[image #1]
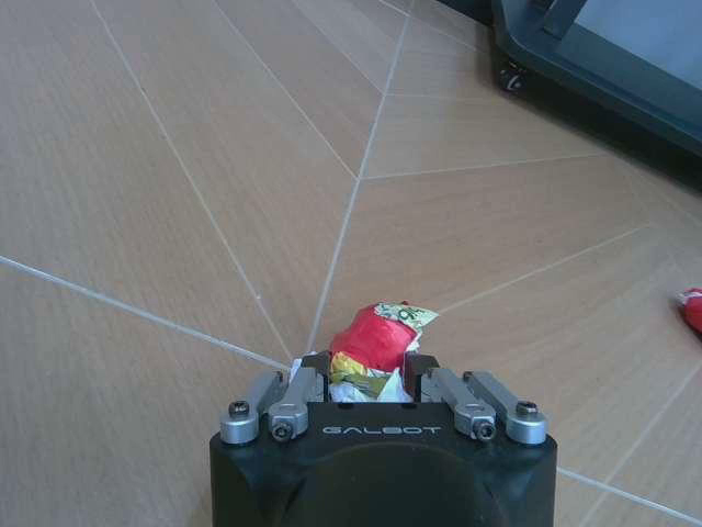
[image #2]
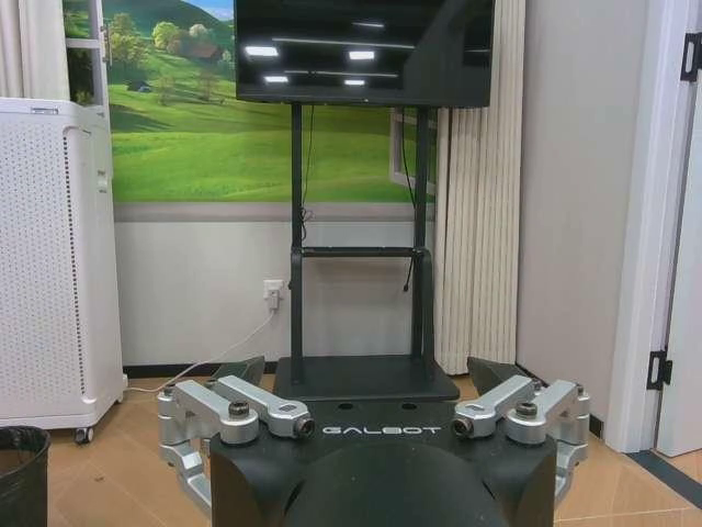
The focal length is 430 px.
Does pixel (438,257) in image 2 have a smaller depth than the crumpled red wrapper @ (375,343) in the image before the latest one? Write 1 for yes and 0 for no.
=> 0
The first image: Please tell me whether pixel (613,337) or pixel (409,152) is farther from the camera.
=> pixel (409,152)
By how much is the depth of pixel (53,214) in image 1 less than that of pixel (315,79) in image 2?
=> 1.318 m
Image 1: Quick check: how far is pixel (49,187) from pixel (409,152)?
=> roughly 0.316 m
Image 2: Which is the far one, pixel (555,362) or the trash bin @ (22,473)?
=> pixel (555,362)
